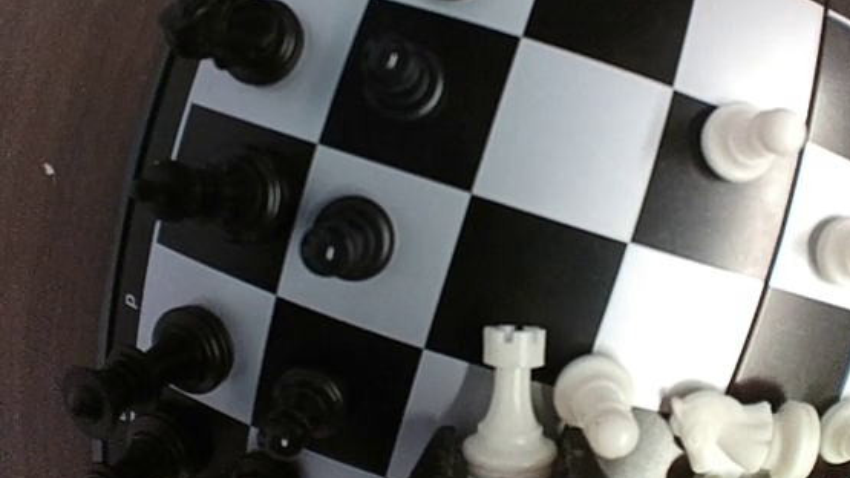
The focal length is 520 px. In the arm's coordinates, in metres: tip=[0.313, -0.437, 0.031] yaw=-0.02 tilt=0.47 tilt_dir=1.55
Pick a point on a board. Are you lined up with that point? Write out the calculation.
Board: at (559, 206)
Spot straight below the gripper: (509, 451)
Gap right in the picture ≈ 0.009 m
Gap up in the picture ≈ 0.048 m
Picture right, in the arm's axes = (cos(yaw), sin(yaw)) = (cos(-0.02), sin(-0.02)) = (1.000, -0.020)
Picture up, in the arm's axes = (-sin(yaw), cos(yaw)) = (0.020, 1.000)
Move = gap right × picture right + gap up × picture up = 0.009 × (1.000, -0.020) + 0.048 × (0.020, 1.000) = (0.010, 0.048) m
New position = tip + move = (0.313, -0.437) + (0.010, 0.048) = (0.323, -0.389) m
Distance to move = √(0.010² + 0.048²) = 0.049 m
Lined up (within 0.02 m)? 0.049 ≥ 0.02, so no
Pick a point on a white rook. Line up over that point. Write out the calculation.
White rook: at (509, 452)
Spot straight below the gripper: (509, 451)
Gap right in the picture ≈ 0.000 m
Gap up in the picture ≈ 0.005 m
Picture right, in the arm's axes = (cos(yaw), sin(yaw)) = (cos(-0.02), sin(-0.02)) = (1.000, -0.020)
Picture up, in the arm's axes = (-sin(yaw), cos(yaw)) = (0.020, 1.000)
Move = gap right × picture right + gap up × picture up = 0.000 × (1.000, -0.020) + 0.005 × (0.020, 1.000) = (0.000, 0.005) m
New position = tip + move = (0.313, -0.437) + (0.000, 0.005) = (0.313, -0.432) m
Distance to move = √(0.000² + 0.005²) = 0.005 m
Lined up to begin with (within 0.02 m)? 0.005 < 0.02, so yes
